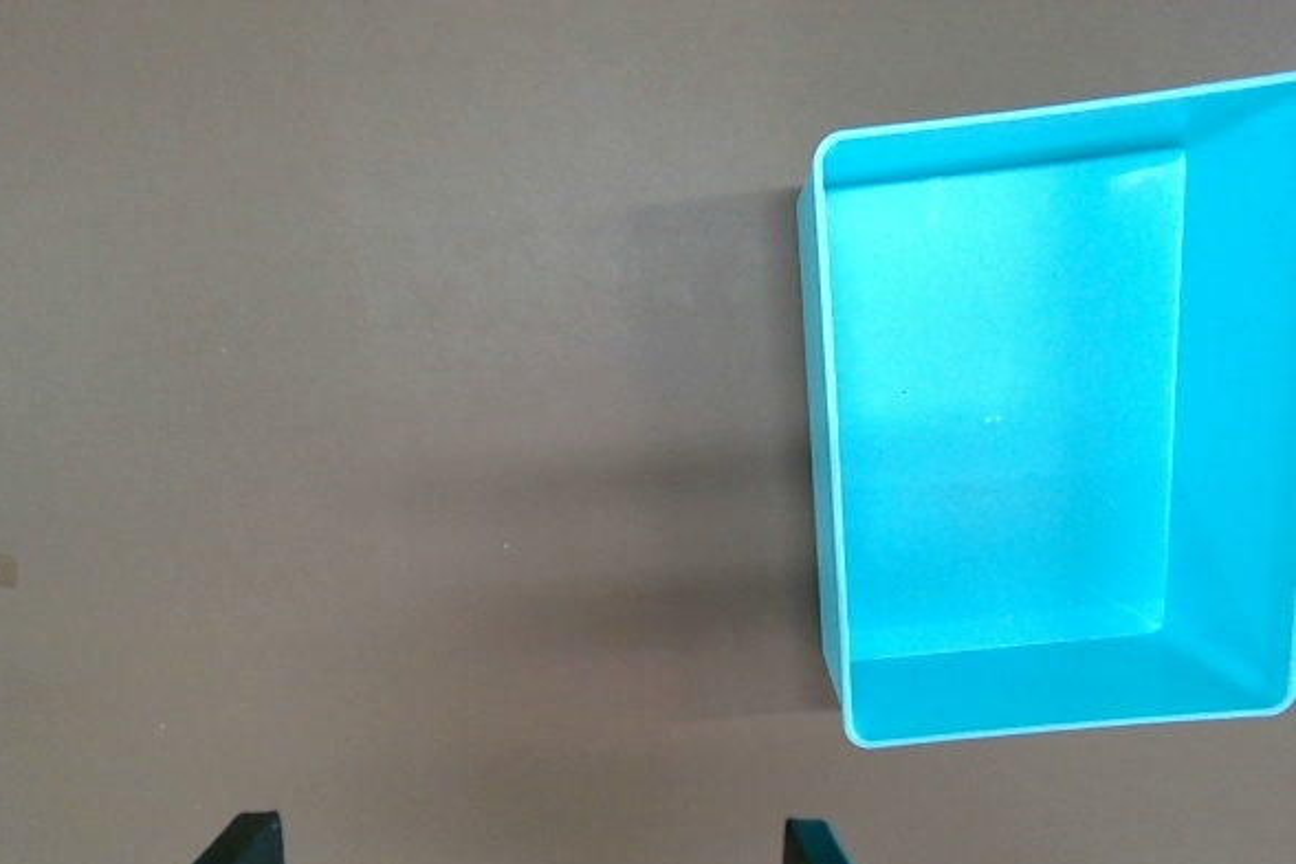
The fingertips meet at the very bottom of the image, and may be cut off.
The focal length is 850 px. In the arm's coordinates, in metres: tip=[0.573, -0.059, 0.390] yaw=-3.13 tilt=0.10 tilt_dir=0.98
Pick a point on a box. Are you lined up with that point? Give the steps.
Box: pixel (828, 442)
Where the gripper would land: (607, 505)
Offset right in the picture ≈ 0.119 m
Offset up in the picture ≈ 0.047 m
Picture right, in the arm's axes = (cos(yaw), sin(yaw)) = (cos(-3.13), sin(-3.13)) = (-1.000, -0.012)
Picture up, in the arm's axes = (-sin(yaw), cos(yaw)) = (0.012, -1.000)
Move = offset right × picture right + offset up × picture up = 0.119 × (-1.000, -0.012) + 0.047 × (0.012, -1.000) = (-0.118, -0.048) m
Target = tip + move = (0.573, -0.059) + (-0.118, -0.048) = (0.455, -0.107) m
Distance to move = √((-0.118)² + (-0.048)²) = 0.127 m
Lined up (within 0.02 m)? 0.127 ≥ 0.02, so no
